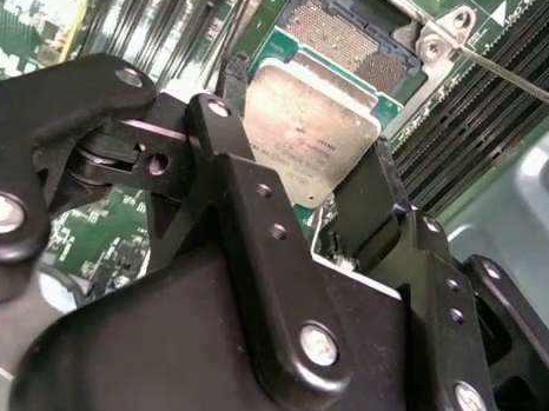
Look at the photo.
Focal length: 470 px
[request] Please report the distance between the lens and pixel [452, 285]. Report lengths in centimeters.
[reply] approx. 10.4 cm
[request] Where along the depth axis is pixel [309, 338], counting from the camera? Report lengths in centimeters.
[reply] approx. 6.7 cm
[request] Please report the distance between the lens and pixel [543, 369]. Report lengths in centimeters.
[reply] approx. 10.2 cm
[request] Is it the case that the thin lever rod @ [541, 94] lies farther from the camera than the socket @ [352, 33]?
[reply] no
[request] Where along the depth axis is pixel [258, 125], counting from the camera? Report lengths in centimeters.
[reply] approx. 14.6 cm
[request] Which one is deeper in the image, the cpu @ [311, 131] or pixel [391, 393]?
[reply] the cpu @ [311, 131]
[request] Looking at this photo, what's the depth of pixel [463, 87]? Report lengths in centimeters.
[reply] approx. 17.7 cm
[request] What's the depth of pixel [70, 177] in this frame? Report lengths in centimeters.
[reply] approx. 10.3 cm
